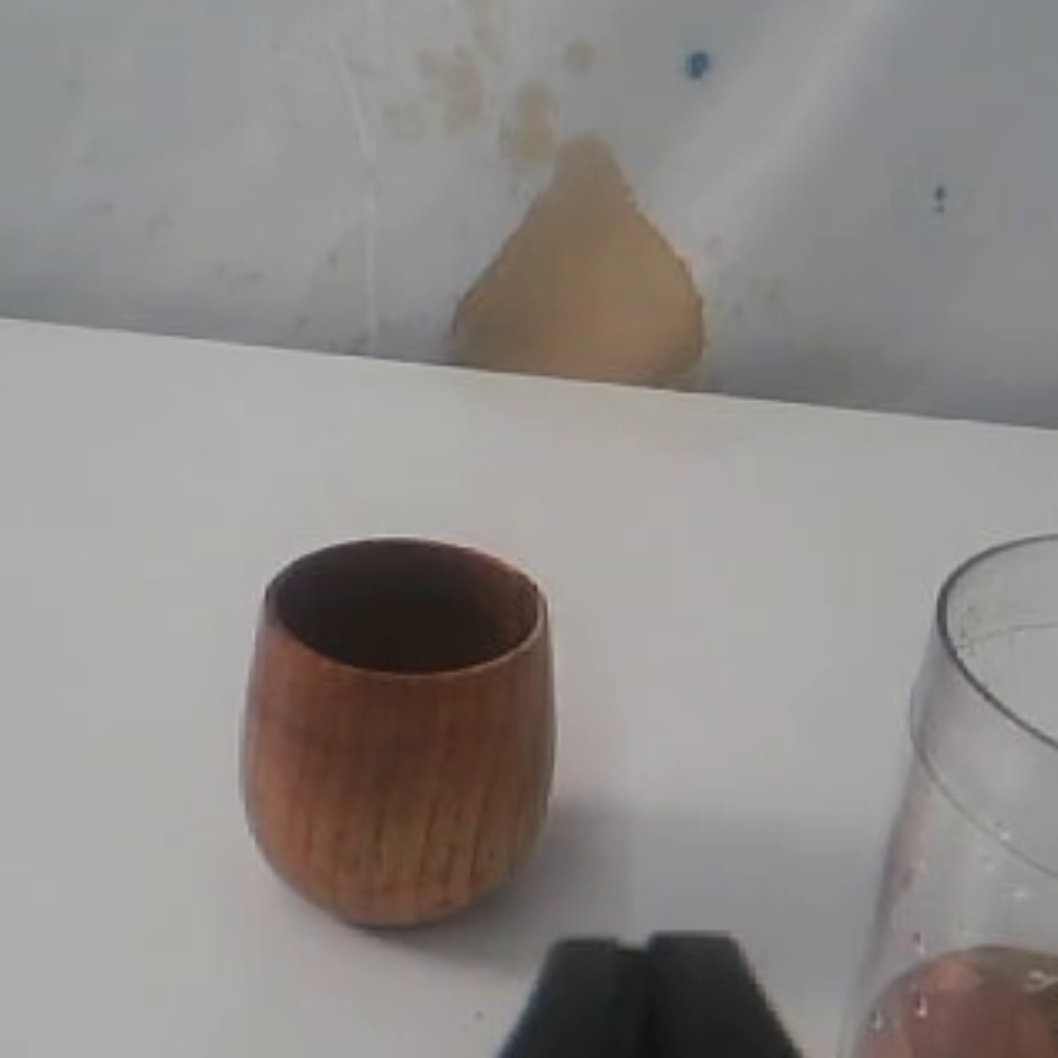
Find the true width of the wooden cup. 6.7cm
